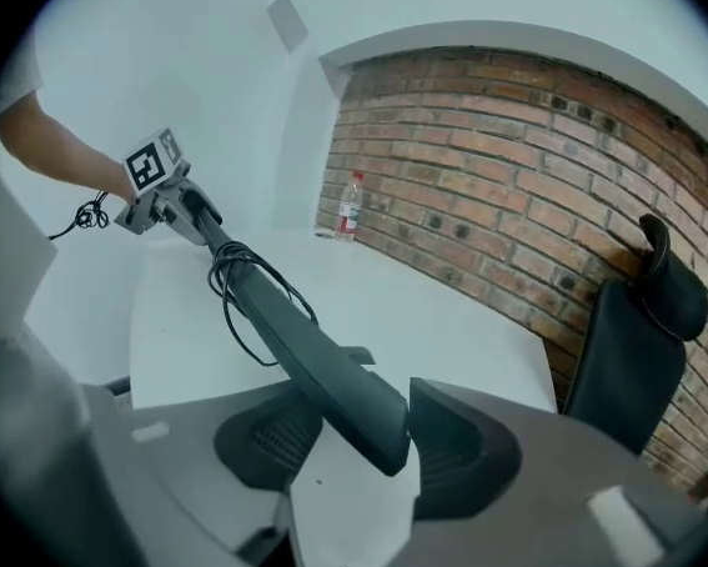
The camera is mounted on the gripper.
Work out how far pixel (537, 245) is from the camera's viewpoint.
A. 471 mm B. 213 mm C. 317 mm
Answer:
C. 317 mm
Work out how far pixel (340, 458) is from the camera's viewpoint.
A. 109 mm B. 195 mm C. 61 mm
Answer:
A. 109 mm
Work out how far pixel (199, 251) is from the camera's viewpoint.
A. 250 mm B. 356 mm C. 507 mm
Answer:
B. 356 mm
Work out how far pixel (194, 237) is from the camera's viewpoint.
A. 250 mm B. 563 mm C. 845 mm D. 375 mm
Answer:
A. 250 mm
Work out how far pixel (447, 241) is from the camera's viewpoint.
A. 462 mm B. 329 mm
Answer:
A. 462 mm
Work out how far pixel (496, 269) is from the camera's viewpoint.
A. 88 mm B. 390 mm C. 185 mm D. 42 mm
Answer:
B. 390 mm
